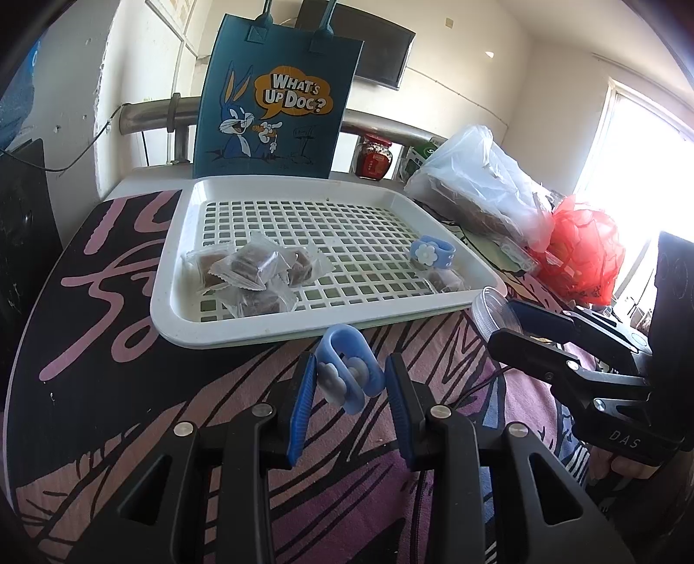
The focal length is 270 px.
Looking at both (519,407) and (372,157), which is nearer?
(519,407)

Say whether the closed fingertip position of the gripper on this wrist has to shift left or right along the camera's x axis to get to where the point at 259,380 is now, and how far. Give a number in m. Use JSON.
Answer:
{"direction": "left", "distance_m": 0.054}

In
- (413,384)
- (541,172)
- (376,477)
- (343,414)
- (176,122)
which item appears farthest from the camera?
(541,172)

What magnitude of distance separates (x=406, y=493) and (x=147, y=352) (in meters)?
0.18

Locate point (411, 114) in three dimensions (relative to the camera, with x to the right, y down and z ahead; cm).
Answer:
(45.3, -126.8, 156.9)

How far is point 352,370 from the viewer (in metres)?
0.12

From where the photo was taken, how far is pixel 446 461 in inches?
2.23

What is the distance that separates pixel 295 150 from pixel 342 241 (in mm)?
262

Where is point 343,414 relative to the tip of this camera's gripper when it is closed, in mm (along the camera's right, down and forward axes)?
(-3, 38, 17)

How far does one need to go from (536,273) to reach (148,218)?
59.7 centimetres

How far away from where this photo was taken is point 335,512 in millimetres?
99

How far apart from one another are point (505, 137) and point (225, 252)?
2812 mm

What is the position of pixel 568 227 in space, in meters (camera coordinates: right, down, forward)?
(0.414, -0.121, 0.365)

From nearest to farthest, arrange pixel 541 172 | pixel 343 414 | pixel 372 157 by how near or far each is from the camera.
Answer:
1. pixel 343 414
2. pixel 372 157
3. pixel 541 172

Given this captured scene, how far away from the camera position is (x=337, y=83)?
1.191 ft

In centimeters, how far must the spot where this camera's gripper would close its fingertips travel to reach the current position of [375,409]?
4.9

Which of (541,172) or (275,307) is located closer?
(275,307)

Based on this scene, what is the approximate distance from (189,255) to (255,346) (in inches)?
3.39

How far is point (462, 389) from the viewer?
0.18m

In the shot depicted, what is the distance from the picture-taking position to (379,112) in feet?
4.88

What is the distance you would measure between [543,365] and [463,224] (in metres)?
0.41

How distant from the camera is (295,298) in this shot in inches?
6.95

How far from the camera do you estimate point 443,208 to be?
0.47 m

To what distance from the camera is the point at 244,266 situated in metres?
0.15

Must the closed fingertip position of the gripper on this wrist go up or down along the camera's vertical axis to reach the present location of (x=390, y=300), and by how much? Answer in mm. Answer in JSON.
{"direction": "up", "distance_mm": 29}

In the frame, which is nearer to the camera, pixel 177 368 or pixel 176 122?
pixel 177 368

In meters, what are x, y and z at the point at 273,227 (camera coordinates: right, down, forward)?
(-0.079, -0.067, 0.268)
